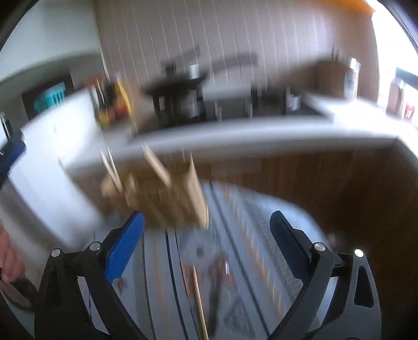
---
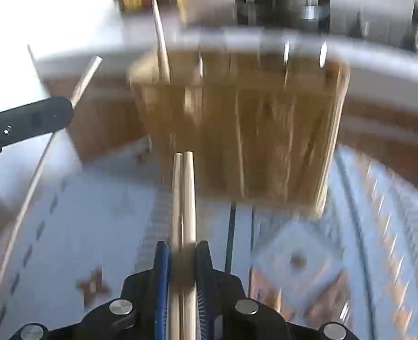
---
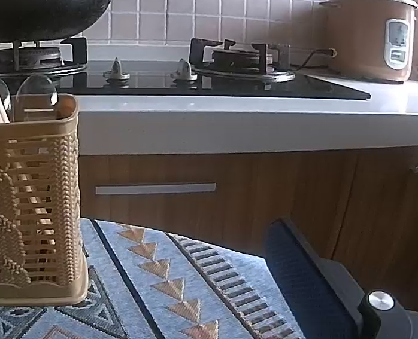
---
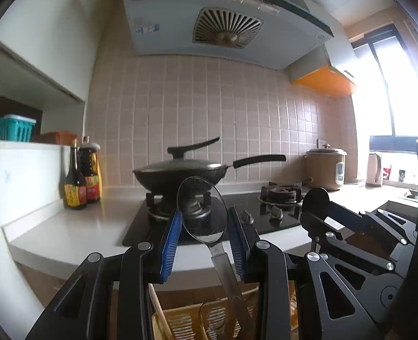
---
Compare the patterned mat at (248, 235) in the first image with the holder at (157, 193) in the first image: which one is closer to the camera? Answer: the holder
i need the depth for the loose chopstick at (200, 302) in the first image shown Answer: 20.6 cm
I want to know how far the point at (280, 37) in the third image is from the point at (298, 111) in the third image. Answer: 65.7 cm
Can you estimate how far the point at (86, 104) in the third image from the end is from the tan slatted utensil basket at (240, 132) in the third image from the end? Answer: 45.1 cm
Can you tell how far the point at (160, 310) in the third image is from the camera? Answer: 26.2 cm
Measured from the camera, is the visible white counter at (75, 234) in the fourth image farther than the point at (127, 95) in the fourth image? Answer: no
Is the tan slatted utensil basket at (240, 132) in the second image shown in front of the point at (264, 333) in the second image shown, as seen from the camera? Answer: no
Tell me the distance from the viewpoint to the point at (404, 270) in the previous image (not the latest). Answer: 65.8 cm
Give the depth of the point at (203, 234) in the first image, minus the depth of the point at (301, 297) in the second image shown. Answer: 11.4 cm
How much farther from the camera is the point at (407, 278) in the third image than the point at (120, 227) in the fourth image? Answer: 27.7 cm
